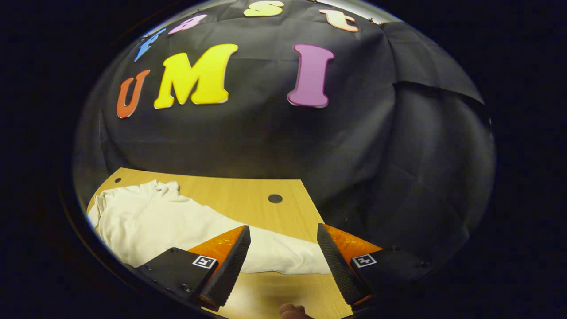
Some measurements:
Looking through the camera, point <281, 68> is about 421 mm away.
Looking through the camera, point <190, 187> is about 501 mm away.
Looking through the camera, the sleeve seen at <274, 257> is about 270 mm away.
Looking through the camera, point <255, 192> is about 551 mm away.
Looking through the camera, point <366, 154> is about 560 mm away.
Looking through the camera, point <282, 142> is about 566 mm away.
